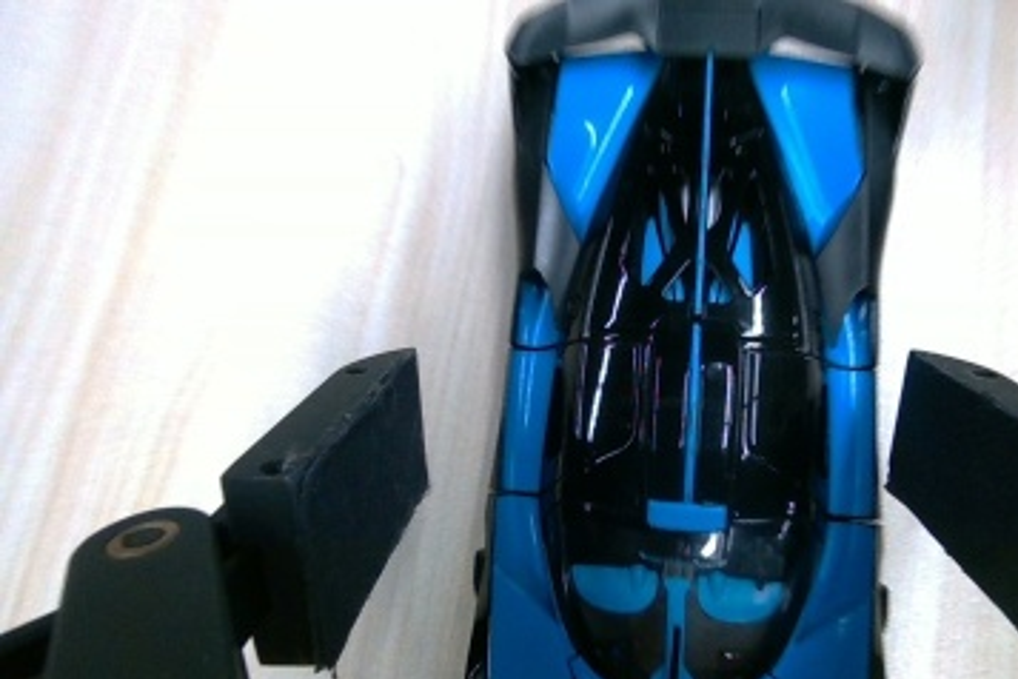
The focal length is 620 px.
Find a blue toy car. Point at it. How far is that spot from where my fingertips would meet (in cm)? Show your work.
Where the fingertips would meet: pixel (657, 383), depth ~ 11.4 cm
Blue toy car: pixel (677, 563), depth ~ 9.6 cm
Forward = object depth - fingertip depth = 9.6 - 11.4 = -1.8 cm
Right of the fingertips ~ 0.2 cm
Down from the fingertips ~ 2.7 cm
Straight-line distance = sqrt(forward**2 + right**2 + down**2) = sqrt((-1.8)**2 + 0.2**2 + 2.7**2) = 3.3 cm
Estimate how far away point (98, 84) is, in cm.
14.5
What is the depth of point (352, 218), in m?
0.14
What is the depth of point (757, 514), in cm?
9.6
